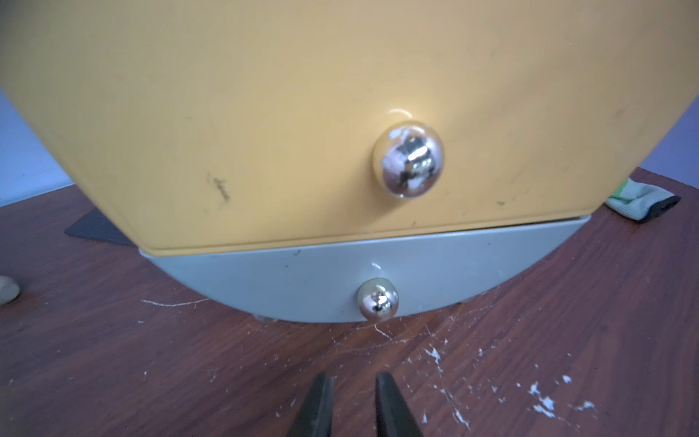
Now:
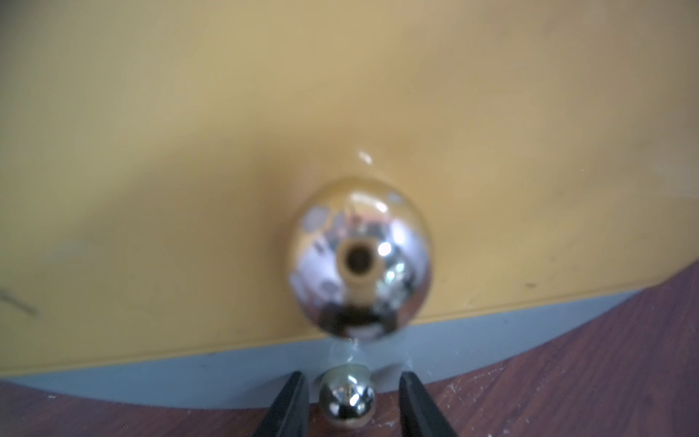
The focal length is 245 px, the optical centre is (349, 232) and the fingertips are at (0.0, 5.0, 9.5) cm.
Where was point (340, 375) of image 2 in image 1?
[373, 284]
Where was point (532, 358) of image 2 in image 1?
[516, 299]
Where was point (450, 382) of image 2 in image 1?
[451, 313]
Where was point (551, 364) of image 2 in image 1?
[530, 303]
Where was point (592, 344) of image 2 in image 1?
[565, 290]
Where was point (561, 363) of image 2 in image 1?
[539, 303]
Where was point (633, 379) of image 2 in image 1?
[594, 314]
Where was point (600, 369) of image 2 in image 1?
[570, 307]
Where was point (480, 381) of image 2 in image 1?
[474, 314]
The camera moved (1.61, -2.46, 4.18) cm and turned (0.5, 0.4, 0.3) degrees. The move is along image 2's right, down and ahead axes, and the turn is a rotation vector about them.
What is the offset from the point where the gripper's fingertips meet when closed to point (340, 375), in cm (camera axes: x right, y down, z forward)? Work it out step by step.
In image 1: (373, 284)
Lens distortion: small
Without the rotation = (373, 284) rotated by (-0.5, -0.4, -0.3) degrees = (372, 286)
Disparity in y = 286 - 375 = -89 px
Pixels from centre = 286 - 232 = 54 px
Depth = (focal length * move down - pixels from centre * move ahead) / disparity = (245 * (-2.46) - 54 * 4.18) / (-89) = (-602.7 - 225.72) / (-89) = -828.42 / (-89) = 9.3 cm
Right of the camera ≈ -0.3 cm
Down from the camera ≈ 5.0 cm
From the fingertips = (right, down, depth) - fingertips = (-0.3, 5.0, 9.3) - (0.0, 5.0, 9.5) = (-0.3, 0.0, -0.2) cm
If I closed now, would that point be between the fingertips? yes
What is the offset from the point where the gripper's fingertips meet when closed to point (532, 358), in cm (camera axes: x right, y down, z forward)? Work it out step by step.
In image 1: (516, 299)
Lens distortion: small
Without the rotation = (516, 299) rotated by (-0.5, -0.4, -0.3) degrees = (514, 300)
Disparity in y = 300 - 358 = -58 px
Pixels from centre = 300 - 232 = 68 px
Depth = (focal length * move down - pixels from centre * move ahead) / disparity = (245 * (-2.46) - 68 * 4.18) / (-58) = (-602.7 - 284.24) / (-58) = -886.94 / (-58) = 15.3 cm
Right of the camera ≈ 11.5 cm
Down from the camera ≈ 7.3 cm
From the fingertips = (right, down, depth) - fingertips = (11.5, 7.3, 15.3) - (0.0, 5.0, 9.5) = (11.5, 2.3, 5.8) cm
If I closed now, would that point be between the fingertips? no
